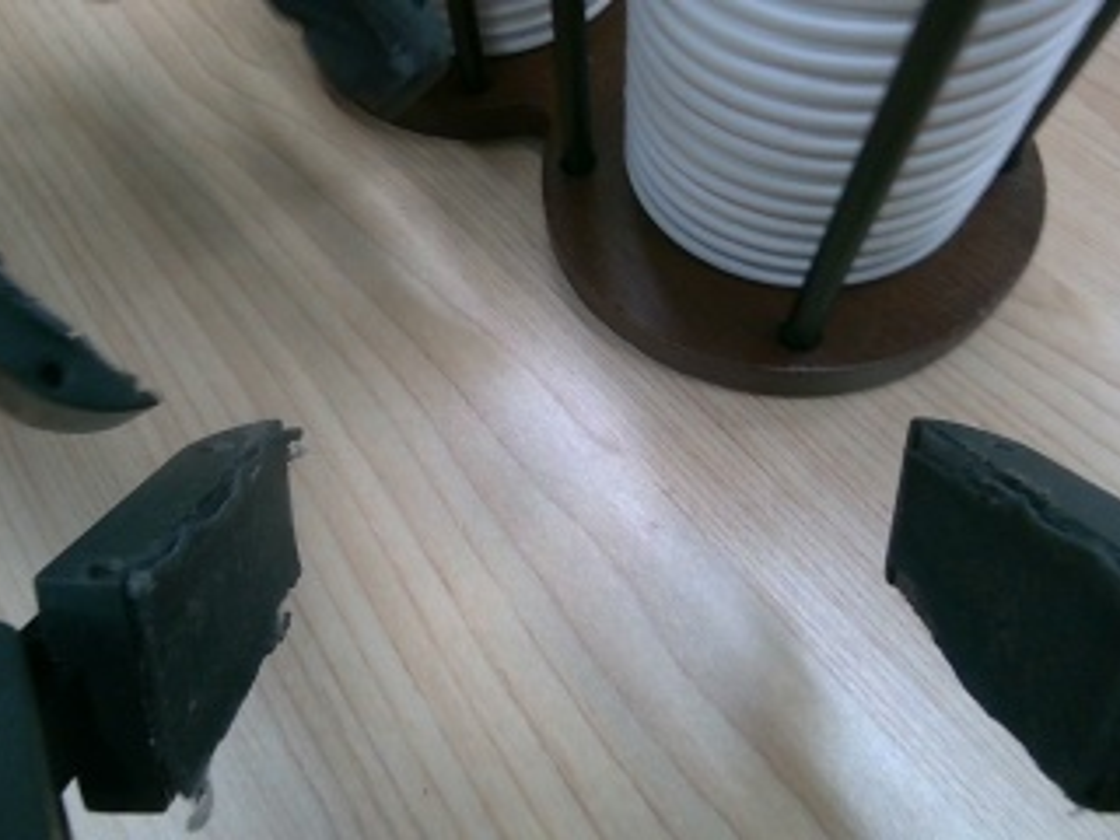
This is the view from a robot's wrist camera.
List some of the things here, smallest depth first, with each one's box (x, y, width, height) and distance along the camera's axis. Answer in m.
- white plastic cup stack: [626, 0, 473, 287], 0.125 m
- dark wooden cup holder: [396, 0, 650, 396], 0.155 m

